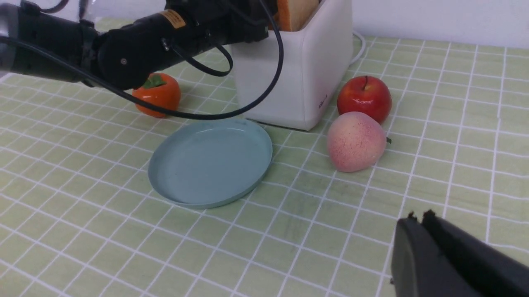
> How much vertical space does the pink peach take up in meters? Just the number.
0.075
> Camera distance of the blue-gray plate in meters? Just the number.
0.580
